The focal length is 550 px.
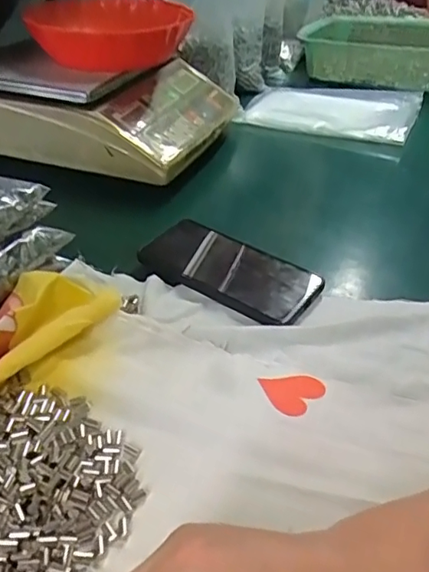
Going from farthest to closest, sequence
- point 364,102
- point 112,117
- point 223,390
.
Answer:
point 364,102 → point 112,117 → point 223,390

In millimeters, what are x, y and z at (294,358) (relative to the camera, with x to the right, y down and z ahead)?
(61, 56, 417)

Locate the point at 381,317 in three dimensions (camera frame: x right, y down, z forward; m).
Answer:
(0.138, 0.026, 0.456)

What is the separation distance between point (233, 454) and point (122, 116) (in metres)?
0.425

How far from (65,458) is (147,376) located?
0.281 feet

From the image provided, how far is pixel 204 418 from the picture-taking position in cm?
36.7

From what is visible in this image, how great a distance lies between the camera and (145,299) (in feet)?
1.554

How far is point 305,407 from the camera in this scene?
38.1 cm

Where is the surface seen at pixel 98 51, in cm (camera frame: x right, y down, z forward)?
(-13.8, -27.7, 65.4)

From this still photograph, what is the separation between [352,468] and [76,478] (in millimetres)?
170

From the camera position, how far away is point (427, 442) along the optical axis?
0.357 meters

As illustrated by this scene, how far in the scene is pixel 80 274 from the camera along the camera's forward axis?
1.586 ft

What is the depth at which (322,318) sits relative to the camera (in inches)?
17.90

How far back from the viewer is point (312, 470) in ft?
1.105

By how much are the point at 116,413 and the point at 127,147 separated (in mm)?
341

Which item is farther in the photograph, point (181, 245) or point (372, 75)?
point (372, 75)

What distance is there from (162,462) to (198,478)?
25 mm

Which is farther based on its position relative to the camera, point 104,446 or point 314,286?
point 314,286

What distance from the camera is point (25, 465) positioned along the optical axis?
1.058ft

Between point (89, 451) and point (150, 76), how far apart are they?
51.4 cm

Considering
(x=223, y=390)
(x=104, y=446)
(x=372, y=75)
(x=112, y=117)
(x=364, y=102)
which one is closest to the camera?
(x=104, y=446)

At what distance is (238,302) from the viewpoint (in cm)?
46.2

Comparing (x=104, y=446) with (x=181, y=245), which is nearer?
(x=104, y=446)
